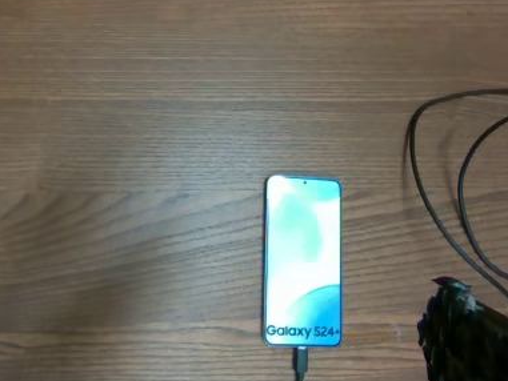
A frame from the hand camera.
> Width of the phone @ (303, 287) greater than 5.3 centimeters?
yes
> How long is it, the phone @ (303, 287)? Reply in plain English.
A ruler laid along the phone @ (303, 287) would read about 15.7 centimeters.
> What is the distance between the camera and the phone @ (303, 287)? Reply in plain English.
The distance from the camera to the phone @ (303, 287) is 40.8 centimeters.
